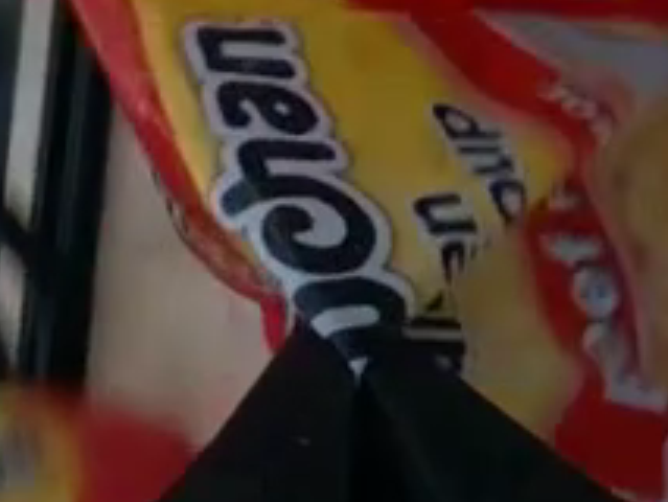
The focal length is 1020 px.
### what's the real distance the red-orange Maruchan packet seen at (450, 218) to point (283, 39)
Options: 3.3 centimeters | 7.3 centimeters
3.3 centimeters

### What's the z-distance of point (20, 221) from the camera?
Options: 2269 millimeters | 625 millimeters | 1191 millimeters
625 millimeters

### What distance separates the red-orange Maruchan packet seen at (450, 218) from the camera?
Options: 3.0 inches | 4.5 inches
4.5 inches

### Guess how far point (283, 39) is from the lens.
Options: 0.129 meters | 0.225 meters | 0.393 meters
0.129 meters

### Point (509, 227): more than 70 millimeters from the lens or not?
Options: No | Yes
Yes

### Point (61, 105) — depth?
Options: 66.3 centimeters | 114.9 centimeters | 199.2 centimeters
66.3 centimeters

